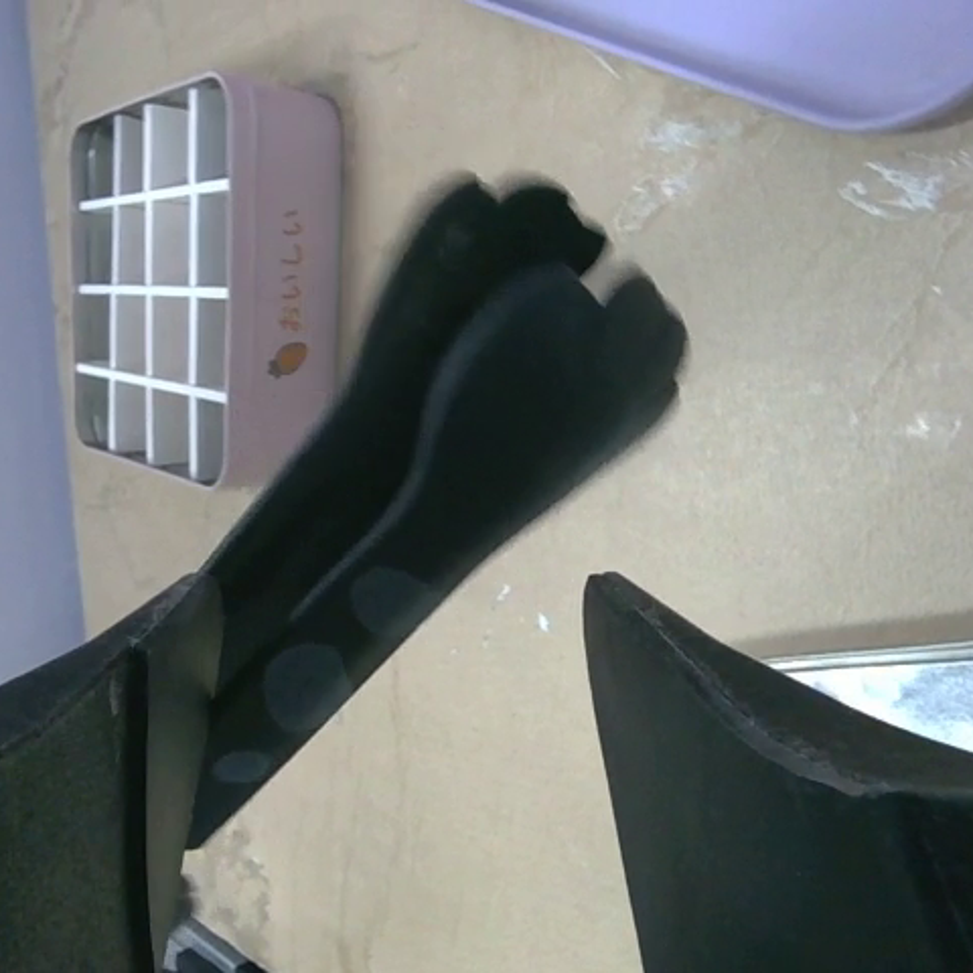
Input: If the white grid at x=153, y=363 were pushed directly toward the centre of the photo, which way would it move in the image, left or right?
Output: right
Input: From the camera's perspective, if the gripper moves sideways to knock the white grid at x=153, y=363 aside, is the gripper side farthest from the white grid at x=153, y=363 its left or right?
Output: right
